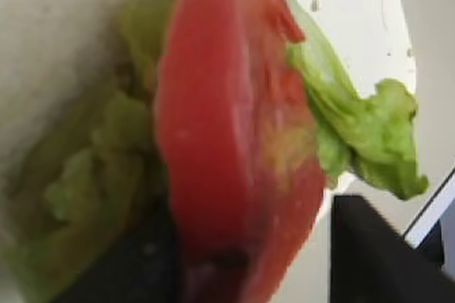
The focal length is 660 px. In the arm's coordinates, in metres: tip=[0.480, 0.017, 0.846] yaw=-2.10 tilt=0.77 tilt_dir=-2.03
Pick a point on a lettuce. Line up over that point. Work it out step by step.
Lettuce: pixel (363, 122)
Going straight down, the gripper lands at: (92, 154)
Offset right in the picture ≈ 0.047 m
Offset up in the picture ≈ 0.007 m
Picture right, in the arm's axes = (cos(yaw), sin(yaw)) = (cos(-2.10), sin(-2.10)) = (-0.505, -0.863)
Picture up, in the arm's axes = (-sin(yaw), cos(yaw)) = (0.863, -0.505)
Move = offset right × picture right + offset up × picture up = 0.047 × (-0.505, -0.863) + 0.007 × (0.863, -0.505) = (-0.018, -0.044) m
New position = tip + move = (0.480, 0.017) + (-0.018, -0.044) = (0.462, -0.027) m
Length of the move = √((-0.018)² + (-0.044)²) = 0.048 m
Lined up before moving (within 0.02 m)? 0.048 ≥ 0.02, so no
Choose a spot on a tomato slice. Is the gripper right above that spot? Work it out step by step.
Tomato slice: pixel (234, 141)
Going straight down, the gripper lands at: (92, 154)
Offset right in the picture ≈ -0.013 m (as if seen from straight overhead; perspective puts the point's pixel right of the landing spot)
Offset up in the picture ≈ 0.027 m
Picture right, in the arm's axes = (cos(yaw), sin(yaw)) = (cos(-2.10), sin(-2.10)) = (-0.505, -0.863)
Picture up, in the arm's axes = (-sin(yaw), cos(yaw)) = (0.863, -0.505)
Move = offset right × picture right + offset up × picture up = -0.013 × (-0.505, -0.863) + 0.027 × (0.863, -0.505) = (0.030, -0.002) m
New position = tip + move = (0.480, 0.017) + (0.030, -0.002) = (0.510, 0.015) m
Length of the move = √(0.030² + (-0.002)²) = 0.030 m
Lined up (within 0.02 m)? 0.030 ≥ 0.02, so no
